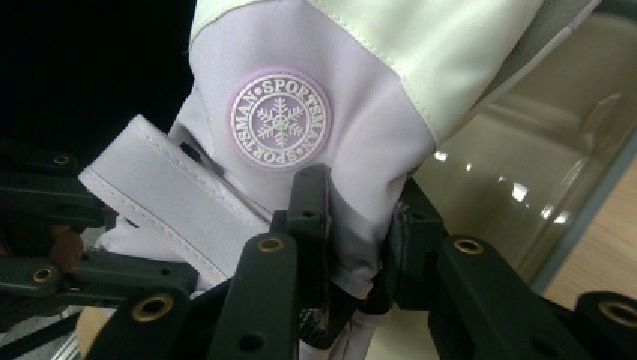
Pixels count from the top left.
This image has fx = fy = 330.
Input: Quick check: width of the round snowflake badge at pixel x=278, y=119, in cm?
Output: 2.7
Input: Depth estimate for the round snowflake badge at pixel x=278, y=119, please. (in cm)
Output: 8.9
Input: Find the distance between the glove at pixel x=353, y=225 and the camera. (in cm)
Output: 8.8
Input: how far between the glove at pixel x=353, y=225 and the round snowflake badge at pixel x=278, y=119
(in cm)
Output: 3.5
